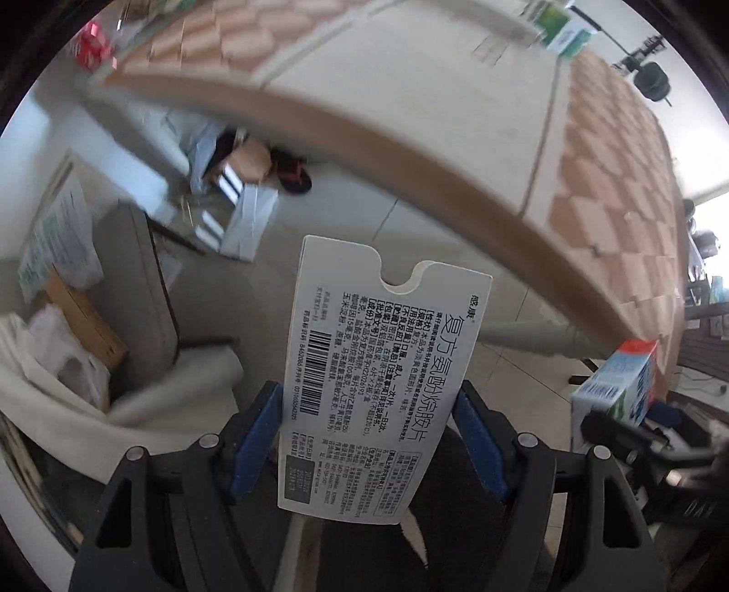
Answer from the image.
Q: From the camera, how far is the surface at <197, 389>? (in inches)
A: 20.5
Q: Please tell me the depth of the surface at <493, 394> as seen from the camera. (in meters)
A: 0.889
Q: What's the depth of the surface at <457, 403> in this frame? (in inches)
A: 4.2
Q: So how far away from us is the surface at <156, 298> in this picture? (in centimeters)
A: 42.1
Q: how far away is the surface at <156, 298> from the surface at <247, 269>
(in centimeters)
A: 36.9
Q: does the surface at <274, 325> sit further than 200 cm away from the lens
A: no
